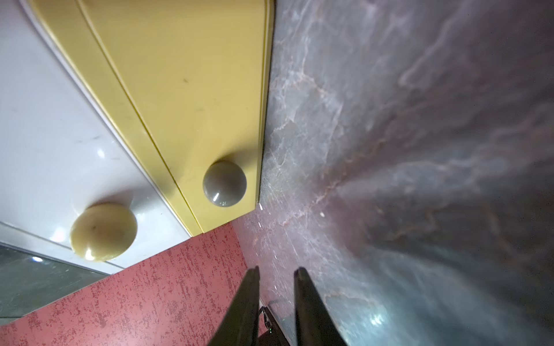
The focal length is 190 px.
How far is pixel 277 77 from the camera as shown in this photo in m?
0.099

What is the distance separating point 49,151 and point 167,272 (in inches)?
28.93

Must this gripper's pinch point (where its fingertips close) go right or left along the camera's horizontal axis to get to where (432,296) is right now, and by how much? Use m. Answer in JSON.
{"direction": "right", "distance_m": 0.048}

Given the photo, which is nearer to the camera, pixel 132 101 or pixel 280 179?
pixel 132 101

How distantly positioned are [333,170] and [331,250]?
4.8 centimetres

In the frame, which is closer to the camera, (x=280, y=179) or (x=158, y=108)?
(x=158, y=108)

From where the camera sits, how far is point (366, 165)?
6.6 centimetres

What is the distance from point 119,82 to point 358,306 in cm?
14.2

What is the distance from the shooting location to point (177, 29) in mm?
67

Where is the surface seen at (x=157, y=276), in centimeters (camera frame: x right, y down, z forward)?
(-39.1, 33.9, 65.6)

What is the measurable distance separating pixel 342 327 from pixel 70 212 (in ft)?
0.560

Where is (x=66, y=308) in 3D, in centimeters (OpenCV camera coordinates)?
(-61.8, 38.7, 57.7)

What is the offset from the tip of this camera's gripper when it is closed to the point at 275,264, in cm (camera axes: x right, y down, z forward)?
(0.2, 6.5, 15.8)

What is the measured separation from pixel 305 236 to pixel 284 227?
0.040 meters

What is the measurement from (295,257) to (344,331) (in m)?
0.056

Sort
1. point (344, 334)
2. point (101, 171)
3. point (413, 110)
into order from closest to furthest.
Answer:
point (413, 110) → point (101, 171) → point (344, 334)

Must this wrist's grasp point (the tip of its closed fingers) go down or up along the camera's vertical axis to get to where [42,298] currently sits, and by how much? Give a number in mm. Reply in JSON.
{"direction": "down", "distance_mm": 40}

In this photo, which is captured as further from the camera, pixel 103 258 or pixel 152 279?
pixel 152 279

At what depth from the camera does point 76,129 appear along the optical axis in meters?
0.075

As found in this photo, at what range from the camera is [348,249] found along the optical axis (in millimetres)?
92

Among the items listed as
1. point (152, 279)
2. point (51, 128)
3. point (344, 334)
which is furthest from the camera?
point (152, 279)

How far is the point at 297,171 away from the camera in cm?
11.2

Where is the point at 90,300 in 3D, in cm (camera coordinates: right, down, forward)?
(-56.3, 37.7, 59.6)

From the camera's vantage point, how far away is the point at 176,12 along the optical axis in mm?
64

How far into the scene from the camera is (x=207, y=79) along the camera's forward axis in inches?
3.38

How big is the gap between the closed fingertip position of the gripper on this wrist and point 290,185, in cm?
5.4

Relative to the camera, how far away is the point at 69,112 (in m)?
0.070
